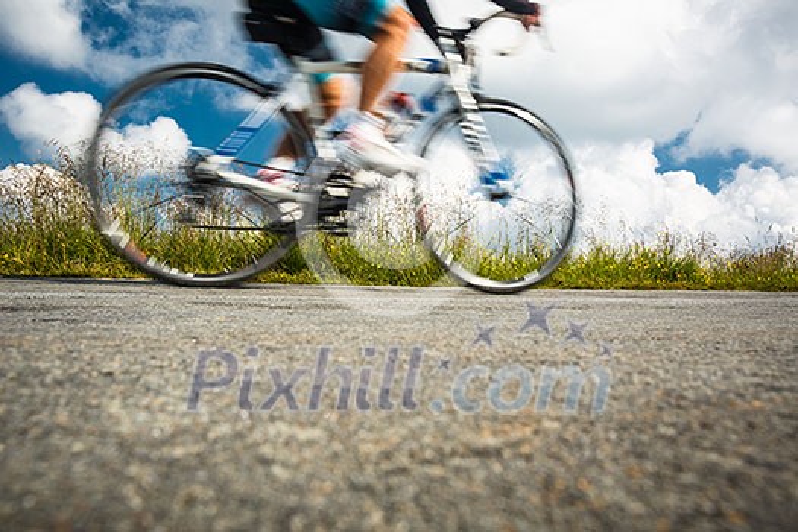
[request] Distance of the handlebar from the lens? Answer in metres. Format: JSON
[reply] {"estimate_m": 2.58}
